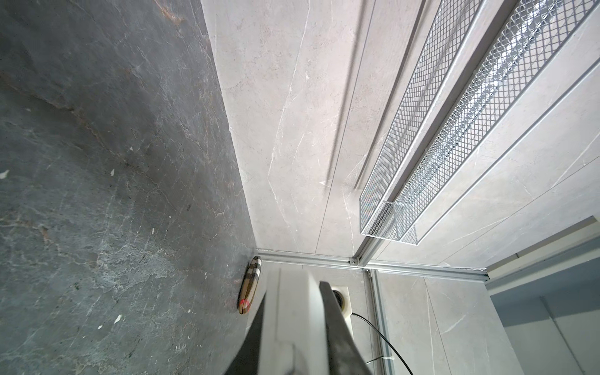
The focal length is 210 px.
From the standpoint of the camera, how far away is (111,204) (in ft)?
0.524

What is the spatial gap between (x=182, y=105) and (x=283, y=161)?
27.5cm

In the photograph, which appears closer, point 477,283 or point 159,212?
point 159,212

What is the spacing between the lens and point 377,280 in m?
0.839

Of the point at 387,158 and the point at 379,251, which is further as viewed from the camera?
the point at 379,251

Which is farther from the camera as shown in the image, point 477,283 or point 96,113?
point 477,283

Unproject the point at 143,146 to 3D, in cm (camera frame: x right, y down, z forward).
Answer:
(-14.0, -2.7, 18.8)

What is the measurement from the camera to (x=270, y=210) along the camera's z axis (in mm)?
653

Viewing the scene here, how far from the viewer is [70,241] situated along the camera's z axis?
5.26 inches

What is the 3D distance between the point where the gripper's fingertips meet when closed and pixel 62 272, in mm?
151

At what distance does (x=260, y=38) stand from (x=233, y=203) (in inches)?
11.70

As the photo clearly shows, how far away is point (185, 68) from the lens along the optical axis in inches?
9.52

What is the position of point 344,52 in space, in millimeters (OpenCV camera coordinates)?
(69, -179, 321)

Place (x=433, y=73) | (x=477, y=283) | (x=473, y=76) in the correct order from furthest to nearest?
(x=477, y=283)
(x=473, y=76)
(x=433, y=73)

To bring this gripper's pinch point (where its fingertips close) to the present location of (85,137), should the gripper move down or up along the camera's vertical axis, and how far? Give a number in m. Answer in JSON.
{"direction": "up", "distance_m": 0.076}

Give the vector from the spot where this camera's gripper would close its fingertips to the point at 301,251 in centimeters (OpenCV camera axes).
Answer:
(0.8, 23.1, 77.4)

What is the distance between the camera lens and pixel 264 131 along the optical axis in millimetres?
434

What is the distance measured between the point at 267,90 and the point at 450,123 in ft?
1.062

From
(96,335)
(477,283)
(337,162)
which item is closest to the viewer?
(96,335)

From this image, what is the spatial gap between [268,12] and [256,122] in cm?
17.5

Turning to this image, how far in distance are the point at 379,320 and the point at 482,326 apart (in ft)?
1.287

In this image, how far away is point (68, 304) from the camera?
0.136 m

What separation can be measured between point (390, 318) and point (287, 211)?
552mm

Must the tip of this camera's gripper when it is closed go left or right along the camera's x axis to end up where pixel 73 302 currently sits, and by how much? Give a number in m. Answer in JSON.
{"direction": "left", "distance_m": 0.148}

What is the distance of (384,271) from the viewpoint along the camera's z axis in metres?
0.871

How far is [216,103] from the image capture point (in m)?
0.327

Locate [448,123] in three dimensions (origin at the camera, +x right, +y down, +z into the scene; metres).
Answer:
(0.260, -0.088, 0.365)
